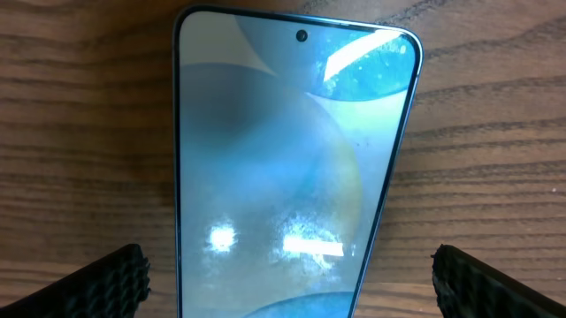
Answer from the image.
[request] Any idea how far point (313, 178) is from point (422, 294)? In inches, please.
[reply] 3.4
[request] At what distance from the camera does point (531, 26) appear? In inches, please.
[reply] 3.7
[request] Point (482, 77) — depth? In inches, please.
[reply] 3.9
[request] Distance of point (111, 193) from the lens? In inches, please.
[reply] 4.3
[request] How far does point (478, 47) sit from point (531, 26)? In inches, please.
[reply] 0.7
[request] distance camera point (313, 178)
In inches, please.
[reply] 3.9
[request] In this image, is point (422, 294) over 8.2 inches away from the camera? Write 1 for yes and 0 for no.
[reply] 0
